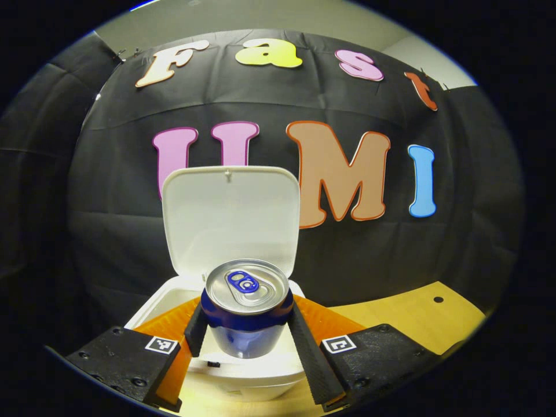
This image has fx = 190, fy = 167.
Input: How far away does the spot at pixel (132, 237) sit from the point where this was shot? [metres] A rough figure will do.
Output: Roughly 0.43 metres
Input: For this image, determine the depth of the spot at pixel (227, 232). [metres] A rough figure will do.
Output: Roughly 0.22 metres
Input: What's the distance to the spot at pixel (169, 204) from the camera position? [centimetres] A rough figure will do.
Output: Roughly 20 centimetres
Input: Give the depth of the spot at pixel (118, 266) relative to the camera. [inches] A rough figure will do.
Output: Roughly 17 inches
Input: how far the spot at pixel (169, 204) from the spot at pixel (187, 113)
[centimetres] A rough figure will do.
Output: Roughly 37 centimetres
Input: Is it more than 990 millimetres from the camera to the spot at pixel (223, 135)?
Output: Nope
